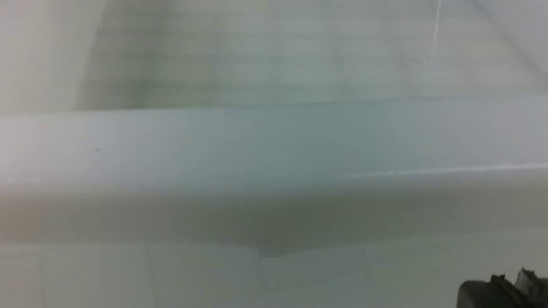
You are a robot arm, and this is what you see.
What's the depth of point (x=255, y=86) in this frame?
a. 42.1cm
b. 24.1cm
-> a
Say the depth of point (x=282, y=5).
a. 102.8cm
b. 27.5cm
c. 53.2cm
-> c
please estimate depth for point (x=283, y=50)
a. 10.1cm
b. 21.6cm
c. 4.7cm
d. 46.4cm
-> d
